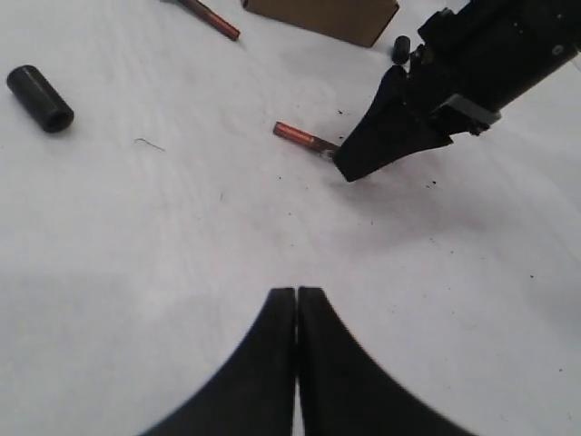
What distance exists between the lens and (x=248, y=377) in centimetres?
7.6

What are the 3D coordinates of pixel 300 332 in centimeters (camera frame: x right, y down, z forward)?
(0.2, 3.0, 10.2)

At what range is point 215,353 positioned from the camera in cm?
21.0

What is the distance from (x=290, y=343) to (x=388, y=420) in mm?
32

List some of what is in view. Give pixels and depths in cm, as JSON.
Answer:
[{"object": "cardboard box", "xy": [318, 14], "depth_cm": 42.3}]

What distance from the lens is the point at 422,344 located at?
0.27 m

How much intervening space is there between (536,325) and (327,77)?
259 millimetres

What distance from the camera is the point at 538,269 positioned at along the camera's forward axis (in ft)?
1.22

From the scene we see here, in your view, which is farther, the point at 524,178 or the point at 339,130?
the point at 524,178

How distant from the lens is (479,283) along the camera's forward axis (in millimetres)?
327

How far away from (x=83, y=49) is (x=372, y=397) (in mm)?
288

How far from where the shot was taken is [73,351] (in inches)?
7.26

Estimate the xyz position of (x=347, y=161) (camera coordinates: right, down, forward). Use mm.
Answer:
(37, -25, 295)

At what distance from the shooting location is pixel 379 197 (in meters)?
0.34

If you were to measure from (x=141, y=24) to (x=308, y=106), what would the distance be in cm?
13.7

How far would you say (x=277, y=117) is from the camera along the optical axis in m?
0.34

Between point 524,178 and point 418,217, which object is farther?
point 524,178

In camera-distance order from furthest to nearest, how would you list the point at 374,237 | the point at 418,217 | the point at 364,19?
the point at 364,19, the point at 418,217, the point at 374,237
